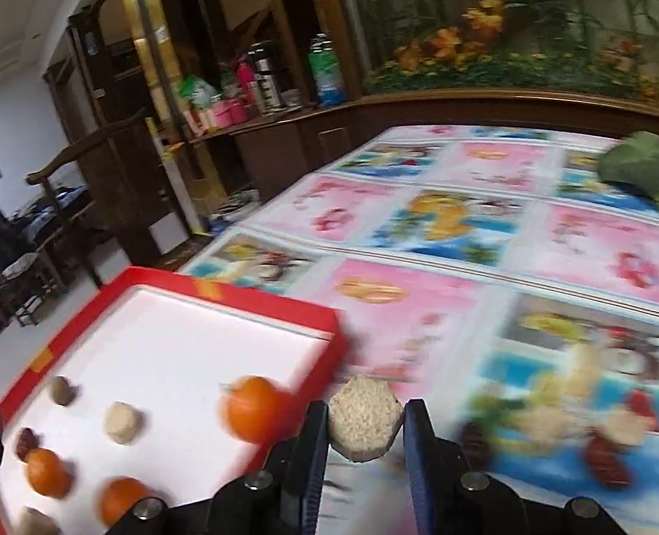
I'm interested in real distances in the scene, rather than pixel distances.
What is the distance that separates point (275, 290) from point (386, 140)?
1.242 ft

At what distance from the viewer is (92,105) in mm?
2803

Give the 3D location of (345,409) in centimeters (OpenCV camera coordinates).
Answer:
(0.5, 4.5, 11.0)

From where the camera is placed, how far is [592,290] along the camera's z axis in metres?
0.202

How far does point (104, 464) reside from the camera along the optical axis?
177mm

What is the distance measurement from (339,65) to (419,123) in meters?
0.403

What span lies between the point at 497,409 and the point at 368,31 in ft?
4.915

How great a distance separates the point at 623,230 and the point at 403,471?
0.919 ft

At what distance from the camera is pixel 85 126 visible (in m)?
3.642

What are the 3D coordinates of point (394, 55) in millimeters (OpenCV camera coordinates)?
(226, -838, 1251)

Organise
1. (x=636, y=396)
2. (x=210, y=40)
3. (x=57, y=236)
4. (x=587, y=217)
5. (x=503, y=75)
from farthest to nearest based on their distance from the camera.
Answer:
(x=57, y=236) > (x=210, y=40) > (x=503, y=75) > (x=587, y=217) > (x=636, y=396)

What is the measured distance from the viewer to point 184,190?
6.563 feet

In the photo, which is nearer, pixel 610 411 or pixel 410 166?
pixel 610 411

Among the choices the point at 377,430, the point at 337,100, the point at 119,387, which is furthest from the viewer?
the point at 337,100

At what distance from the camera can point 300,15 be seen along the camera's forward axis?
4.404 ft

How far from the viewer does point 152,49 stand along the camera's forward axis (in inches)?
68.85

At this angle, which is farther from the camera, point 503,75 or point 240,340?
point 503,75

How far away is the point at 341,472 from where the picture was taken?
154 mm

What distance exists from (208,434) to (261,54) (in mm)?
1854

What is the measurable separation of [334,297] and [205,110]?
6.027 feet

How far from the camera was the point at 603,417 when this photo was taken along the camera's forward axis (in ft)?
0.429

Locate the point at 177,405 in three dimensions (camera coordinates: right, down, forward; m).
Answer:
(-0.099, 0.084, 0.208)

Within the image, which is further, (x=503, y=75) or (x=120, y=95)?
(x=120, y=95)
